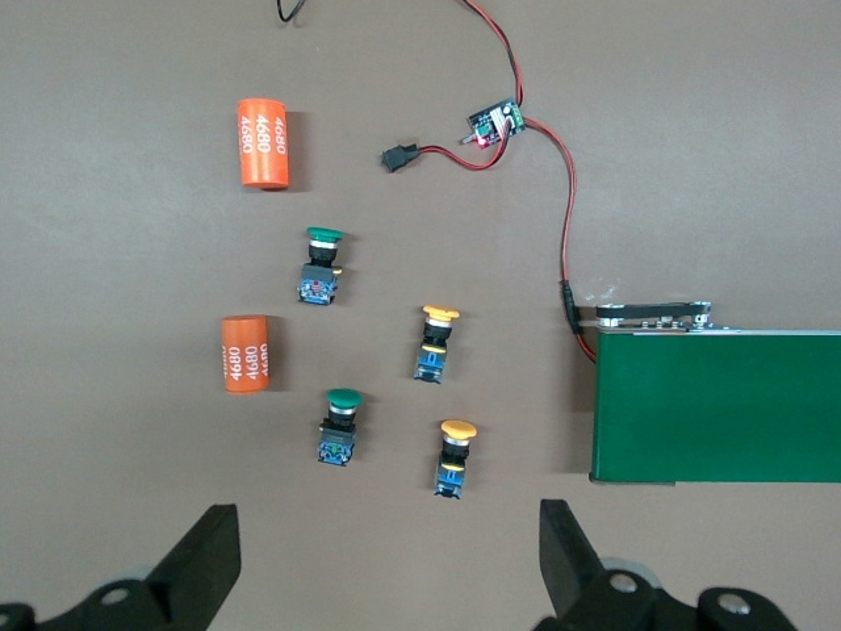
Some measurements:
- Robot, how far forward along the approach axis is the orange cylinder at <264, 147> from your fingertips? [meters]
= 0.352
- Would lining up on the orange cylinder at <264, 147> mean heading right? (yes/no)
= no
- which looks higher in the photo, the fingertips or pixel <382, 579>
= the fingertips
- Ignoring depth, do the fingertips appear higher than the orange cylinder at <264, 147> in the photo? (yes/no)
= no
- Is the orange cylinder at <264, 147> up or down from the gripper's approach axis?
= up
